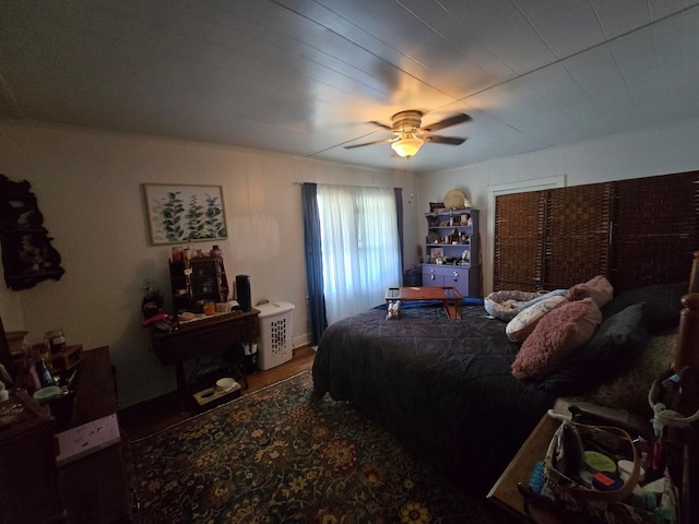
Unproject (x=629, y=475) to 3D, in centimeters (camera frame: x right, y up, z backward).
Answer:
(76, -58, -77)

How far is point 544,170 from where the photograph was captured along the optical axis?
3615 millimetres

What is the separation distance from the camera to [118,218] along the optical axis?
2463mm

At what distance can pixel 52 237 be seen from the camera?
2209mm

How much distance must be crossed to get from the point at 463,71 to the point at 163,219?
2689 mm

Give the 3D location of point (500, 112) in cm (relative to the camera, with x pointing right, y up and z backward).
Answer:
(123, 121, -232)

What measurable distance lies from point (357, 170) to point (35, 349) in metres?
3.67

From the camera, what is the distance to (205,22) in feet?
3.88

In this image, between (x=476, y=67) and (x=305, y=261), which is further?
(x=305, y=261)

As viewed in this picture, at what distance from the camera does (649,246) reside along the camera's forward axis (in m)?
2.57

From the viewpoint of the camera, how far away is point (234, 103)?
1.94 m

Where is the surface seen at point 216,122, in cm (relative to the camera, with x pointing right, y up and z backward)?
(-106, 111, -228)

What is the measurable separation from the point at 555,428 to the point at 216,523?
1.69 metres

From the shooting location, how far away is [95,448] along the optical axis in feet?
3.92

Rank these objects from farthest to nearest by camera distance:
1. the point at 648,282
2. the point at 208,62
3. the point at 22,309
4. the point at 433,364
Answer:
the point at 648,282 > the point at 22,309 > the point at 433,364 > the point at 208,62

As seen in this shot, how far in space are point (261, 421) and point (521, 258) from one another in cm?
335

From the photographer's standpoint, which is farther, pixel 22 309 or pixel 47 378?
pixel 22 309

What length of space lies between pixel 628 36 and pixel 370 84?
128 centimetres

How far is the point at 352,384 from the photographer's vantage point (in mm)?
2252

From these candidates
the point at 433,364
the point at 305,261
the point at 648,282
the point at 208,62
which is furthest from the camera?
the point at 305,261

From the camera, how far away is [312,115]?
2.19 m

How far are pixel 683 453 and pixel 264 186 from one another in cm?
343

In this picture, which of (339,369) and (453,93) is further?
(339,369)
